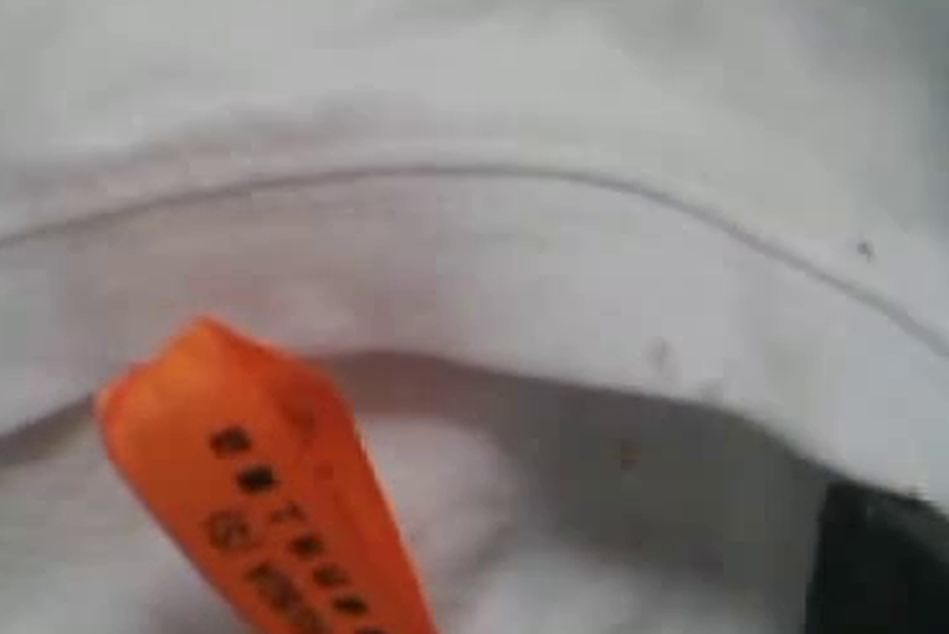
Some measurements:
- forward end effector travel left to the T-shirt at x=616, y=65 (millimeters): 14
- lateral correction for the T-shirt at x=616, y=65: right
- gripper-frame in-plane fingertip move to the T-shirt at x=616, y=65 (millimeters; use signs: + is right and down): (27, -46)
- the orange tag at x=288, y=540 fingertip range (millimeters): 26
